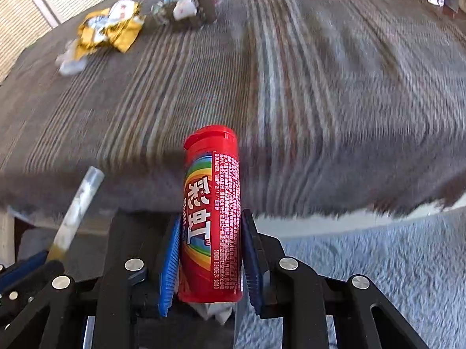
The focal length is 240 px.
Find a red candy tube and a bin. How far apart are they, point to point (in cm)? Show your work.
Red candy tube: pixel (211, 216), depth ≈ 10.7 cm
Bin: pixel (125, 228), depth ≈ 32.7 cm
Offset in the image plane ≈ 13.9 cm
Depth offset = 32.7 - 10.7 = 22.0 cm
Straight-line distance = sqrt(offset in the image plane^2 + depth offset^2) = sqrt(13.9^2 + 22.0^2) = 26.0 cm
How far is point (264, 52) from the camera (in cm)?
19.4
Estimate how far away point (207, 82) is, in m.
0.194
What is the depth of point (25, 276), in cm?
12.2
